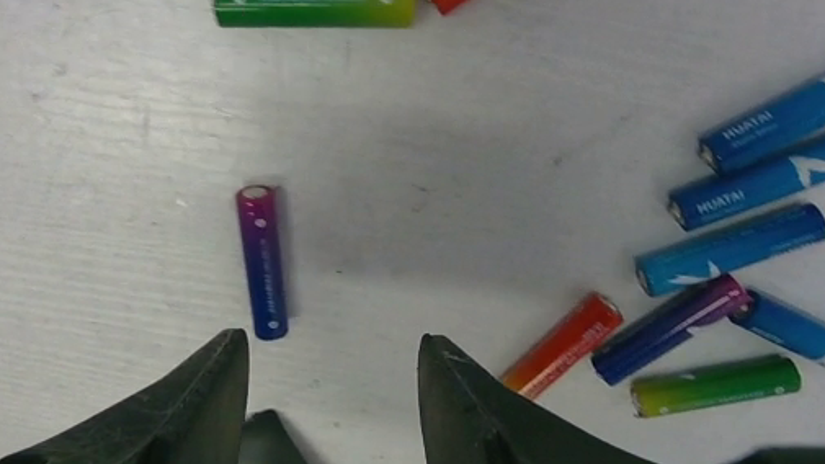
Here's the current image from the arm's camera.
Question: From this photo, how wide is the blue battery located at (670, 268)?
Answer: 0.4 in

